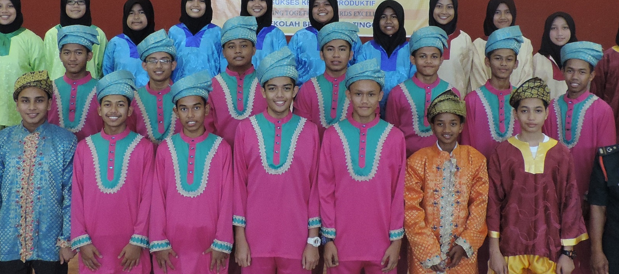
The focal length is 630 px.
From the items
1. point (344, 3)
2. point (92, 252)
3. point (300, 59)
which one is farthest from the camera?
point (344, 3)

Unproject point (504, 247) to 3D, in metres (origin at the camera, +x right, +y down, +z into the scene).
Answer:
(0.85, 0.48, 2.78)

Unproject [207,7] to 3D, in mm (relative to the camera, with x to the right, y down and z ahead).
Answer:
(-613, -778, 3741)

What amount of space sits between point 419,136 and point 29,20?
3595 mm

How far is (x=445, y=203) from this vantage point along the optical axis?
2719 millimetres

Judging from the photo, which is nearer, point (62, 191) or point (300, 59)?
point (62, 191)

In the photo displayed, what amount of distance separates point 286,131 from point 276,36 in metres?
1.11

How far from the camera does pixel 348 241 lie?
8.74ft

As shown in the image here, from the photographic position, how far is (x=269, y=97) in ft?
8.96

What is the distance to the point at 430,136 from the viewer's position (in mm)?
3107

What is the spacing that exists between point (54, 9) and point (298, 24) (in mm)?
2030

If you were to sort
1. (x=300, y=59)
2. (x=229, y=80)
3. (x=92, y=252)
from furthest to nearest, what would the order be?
(x=300, y=59) > (x=229, y=80) > (x=92, y=252)

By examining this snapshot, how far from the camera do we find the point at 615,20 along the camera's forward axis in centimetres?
520

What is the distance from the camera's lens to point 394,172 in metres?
2.72

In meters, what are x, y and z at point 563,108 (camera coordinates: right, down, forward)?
(1.26, -0.14, 3.17)

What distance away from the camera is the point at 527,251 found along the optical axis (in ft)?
9.02

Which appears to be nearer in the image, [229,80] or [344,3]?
[229,80]

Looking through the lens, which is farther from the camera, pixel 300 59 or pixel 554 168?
pixel 300 59

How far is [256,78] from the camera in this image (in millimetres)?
3126

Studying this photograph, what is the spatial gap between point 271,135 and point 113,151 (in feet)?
2.25

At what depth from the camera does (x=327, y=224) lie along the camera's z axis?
2.66 meters

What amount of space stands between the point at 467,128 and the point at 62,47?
2092 mm

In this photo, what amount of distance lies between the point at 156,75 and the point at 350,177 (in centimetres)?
112
